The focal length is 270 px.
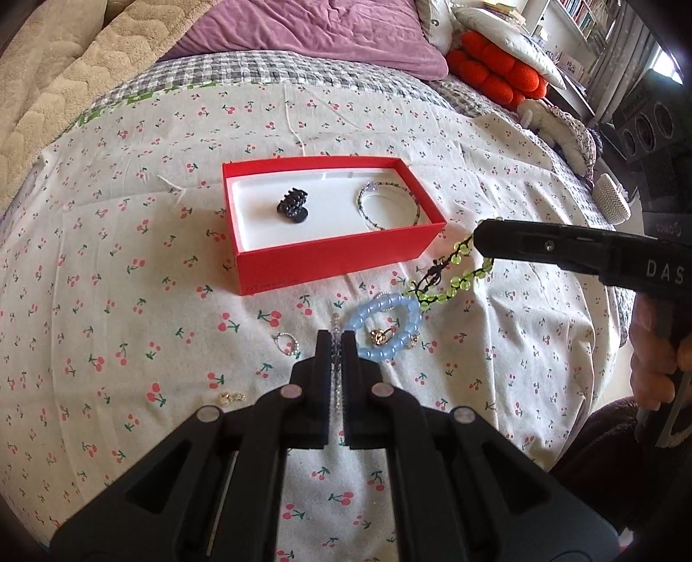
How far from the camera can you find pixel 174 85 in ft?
0.898

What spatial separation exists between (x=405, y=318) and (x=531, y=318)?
16.9cm

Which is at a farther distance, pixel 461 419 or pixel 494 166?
pixel 494 166

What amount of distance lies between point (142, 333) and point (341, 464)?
17.2 centimetres

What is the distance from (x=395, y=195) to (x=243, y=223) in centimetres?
14.5

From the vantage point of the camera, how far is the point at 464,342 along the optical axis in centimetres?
21.9

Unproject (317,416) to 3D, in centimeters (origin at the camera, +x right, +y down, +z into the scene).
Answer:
(-0.5, 4.3, 7.2)

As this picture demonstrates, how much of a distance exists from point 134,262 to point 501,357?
35.3cm

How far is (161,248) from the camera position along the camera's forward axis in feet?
0.628

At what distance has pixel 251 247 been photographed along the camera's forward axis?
18.2cm

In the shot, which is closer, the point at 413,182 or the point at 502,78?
the point at 413,182

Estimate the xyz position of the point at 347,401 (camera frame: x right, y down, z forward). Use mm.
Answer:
(4, 41, 77)

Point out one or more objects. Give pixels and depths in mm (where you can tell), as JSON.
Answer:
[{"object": "thin beaded bracelet", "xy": [389, 210]}, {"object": "cherry-print sheet", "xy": [108, 281], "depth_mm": 167}, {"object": "green bead bracelet", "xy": [454, 279]}, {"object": "red box", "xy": [329, 260], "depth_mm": 200}, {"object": "clear bead bracelet", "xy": [336, 381]}, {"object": "blue bead bracelet", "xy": [387, 331]}]

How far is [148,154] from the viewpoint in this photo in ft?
0.734

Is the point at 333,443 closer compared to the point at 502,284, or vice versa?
the point at 333,443

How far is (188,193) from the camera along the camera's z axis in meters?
0.227

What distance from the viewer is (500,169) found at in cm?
40.4

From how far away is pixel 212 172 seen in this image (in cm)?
24.8
